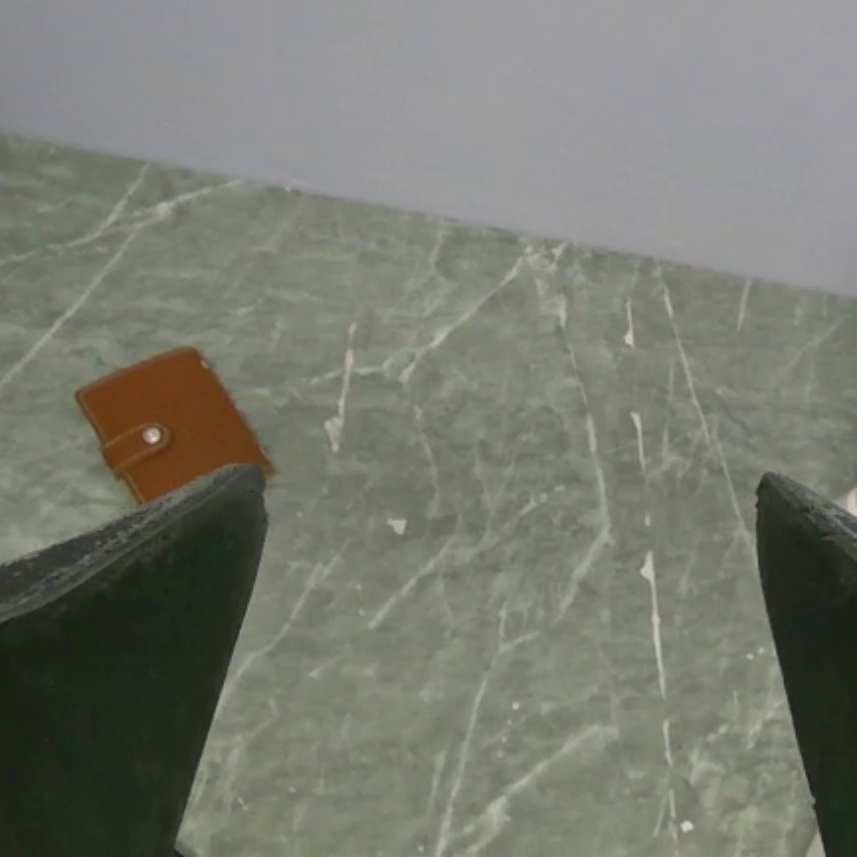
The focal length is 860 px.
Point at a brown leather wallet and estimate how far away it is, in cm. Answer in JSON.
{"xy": [175, 432], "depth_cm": 53.0}
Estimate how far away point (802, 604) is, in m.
0.121
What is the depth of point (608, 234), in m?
0.734
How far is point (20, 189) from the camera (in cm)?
59.8
